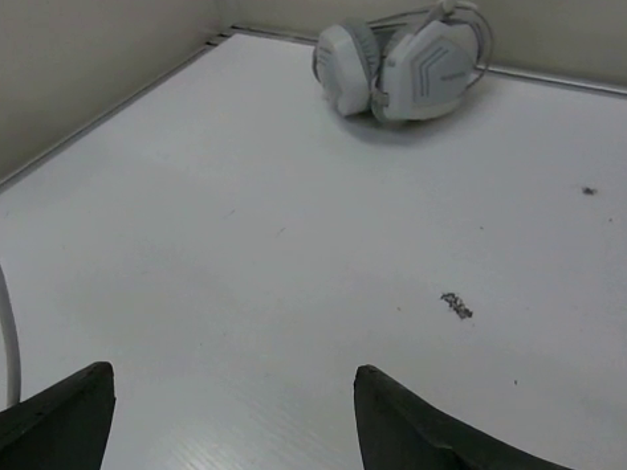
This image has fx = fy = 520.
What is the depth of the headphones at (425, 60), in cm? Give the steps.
Actual size: about 17.7 cm
Edges: (321, 84), (492, 46)
Size in pixels = sqrt((492 - 321)^2 + (84 - 46)^2) = 175 px
Depth = focal length * actual size / size in pixels = 520 * 17.7 / 175 = 52.6 cm
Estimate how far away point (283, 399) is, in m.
0.374
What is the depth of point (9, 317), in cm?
49.2
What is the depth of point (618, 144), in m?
0.463
